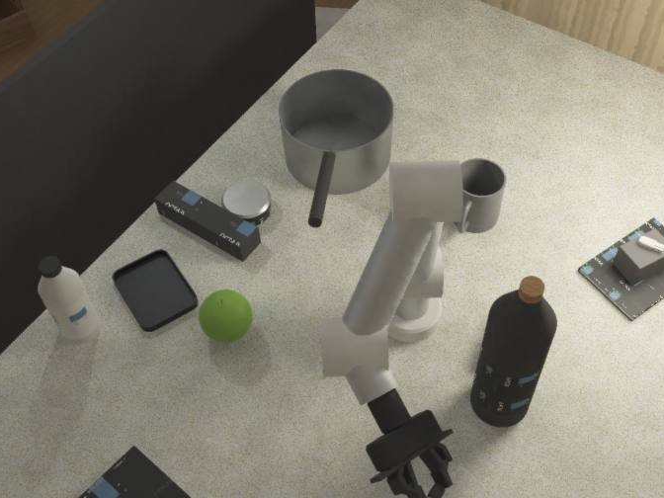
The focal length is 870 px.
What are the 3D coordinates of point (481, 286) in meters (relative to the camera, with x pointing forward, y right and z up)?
(1.414, 0.246, -0.061)

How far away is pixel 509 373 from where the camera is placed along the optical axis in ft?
3.720

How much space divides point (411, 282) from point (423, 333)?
0.421 ft

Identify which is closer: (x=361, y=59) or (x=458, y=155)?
(x=458, y=155)

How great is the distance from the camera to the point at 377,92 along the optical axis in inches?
61.05

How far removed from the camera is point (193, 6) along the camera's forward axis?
69.67 inches

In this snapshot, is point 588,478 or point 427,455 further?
point 588,478

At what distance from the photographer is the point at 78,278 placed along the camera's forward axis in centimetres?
129.5

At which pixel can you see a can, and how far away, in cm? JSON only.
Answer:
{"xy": [248, 201], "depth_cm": 148.8}

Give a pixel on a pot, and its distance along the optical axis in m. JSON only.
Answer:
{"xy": [336, 124], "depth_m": 1.630}

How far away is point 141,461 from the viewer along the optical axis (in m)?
1.238

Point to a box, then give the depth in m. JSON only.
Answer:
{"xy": [207, 220], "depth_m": 1.456}

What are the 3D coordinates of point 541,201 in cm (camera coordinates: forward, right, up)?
(151.4, 37.0, 8.4)

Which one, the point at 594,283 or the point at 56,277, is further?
the point at 594,283

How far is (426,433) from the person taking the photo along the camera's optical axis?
3.582ft

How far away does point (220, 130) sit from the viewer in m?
2.077

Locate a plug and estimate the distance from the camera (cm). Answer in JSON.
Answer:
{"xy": [651, 244], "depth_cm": 136.6}

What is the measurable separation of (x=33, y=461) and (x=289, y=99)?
2.397 feet

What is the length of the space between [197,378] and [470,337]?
16.91 inches

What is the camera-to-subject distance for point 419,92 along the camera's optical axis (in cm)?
168.1

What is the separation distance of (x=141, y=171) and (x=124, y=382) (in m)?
0.670
